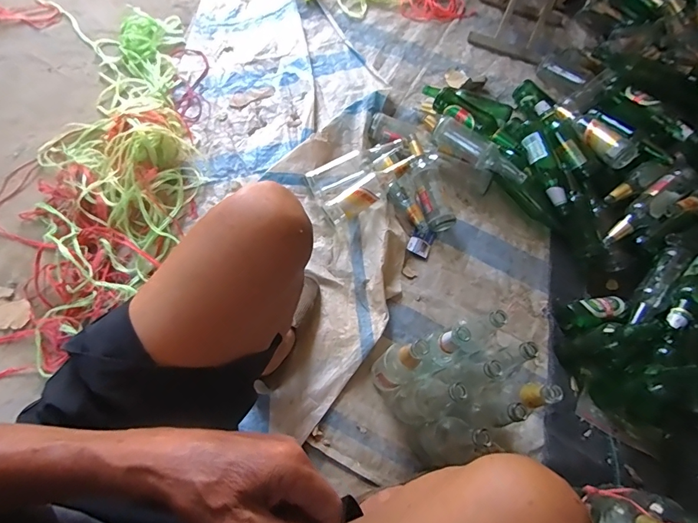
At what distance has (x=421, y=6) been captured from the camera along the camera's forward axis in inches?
58.84

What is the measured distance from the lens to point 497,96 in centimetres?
133.8

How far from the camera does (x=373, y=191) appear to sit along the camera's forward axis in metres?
1.025

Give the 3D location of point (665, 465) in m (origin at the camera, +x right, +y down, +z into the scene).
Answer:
(0.732, 0.474, 0.932)

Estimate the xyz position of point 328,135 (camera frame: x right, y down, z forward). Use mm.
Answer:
(-58, -352, 1100)

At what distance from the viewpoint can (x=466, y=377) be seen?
716mm

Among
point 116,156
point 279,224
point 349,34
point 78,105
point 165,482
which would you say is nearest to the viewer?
point 165,482

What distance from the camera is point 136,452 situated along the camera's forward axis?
25.5 centimetres

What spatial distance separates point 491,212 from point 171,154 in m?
0.880

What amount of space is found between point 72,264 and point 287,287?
685 mm

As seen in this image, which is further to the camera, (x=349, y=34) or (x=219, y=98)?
(x=349, y=34)

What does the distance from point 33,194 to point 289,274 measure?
945 millimetres

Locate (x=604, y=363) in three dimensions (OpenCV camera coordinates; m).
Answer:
(0.604, 0.242, 0.949)

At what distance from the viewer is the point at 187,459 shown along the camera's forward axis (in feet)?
0.839

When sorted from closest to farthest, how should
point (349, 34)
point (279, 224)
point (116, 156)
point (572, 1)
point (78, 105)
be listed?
point (279, 224), point (116, 156), point (78, 105), point (349, 34), point (572, 1)

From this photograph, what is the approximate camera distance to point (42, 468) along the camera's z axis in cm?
25.0

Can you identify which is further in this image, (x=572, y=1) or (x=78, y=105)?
(x=572, y=1)

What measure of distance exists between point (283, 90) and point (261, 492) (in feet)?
3.882

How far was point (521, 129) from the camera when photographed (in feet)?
3.625

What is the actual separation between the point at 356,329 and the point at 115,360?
57.8cm

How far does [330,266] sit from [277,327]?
1.627 ft

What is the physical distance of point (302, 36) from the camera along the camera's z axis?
1324 millimetres

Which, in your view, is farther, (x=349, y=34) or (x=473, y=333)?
(x=349, y=34)
